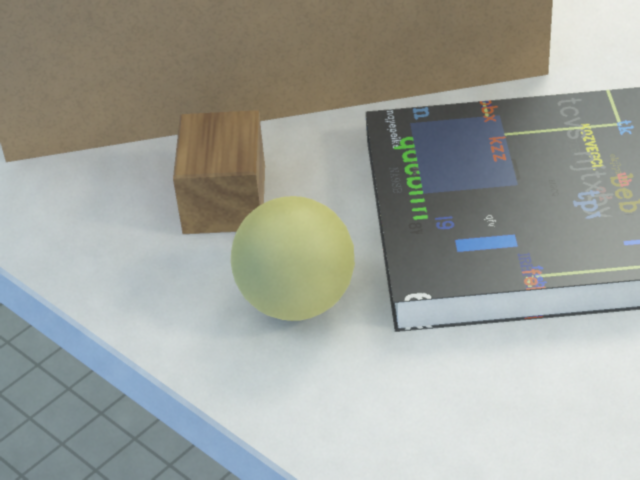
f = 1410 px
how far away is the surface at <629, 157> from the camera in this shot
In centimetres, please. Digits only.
69.3
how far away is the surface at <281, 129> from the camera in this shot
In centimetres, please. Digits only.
75.9
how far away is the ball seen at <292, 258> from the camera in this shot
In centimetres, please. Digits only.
61.5
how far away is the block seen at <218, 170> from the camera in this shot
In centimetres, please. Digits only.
67.6
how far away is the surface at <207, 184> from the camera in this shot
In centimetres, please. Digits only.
67.8
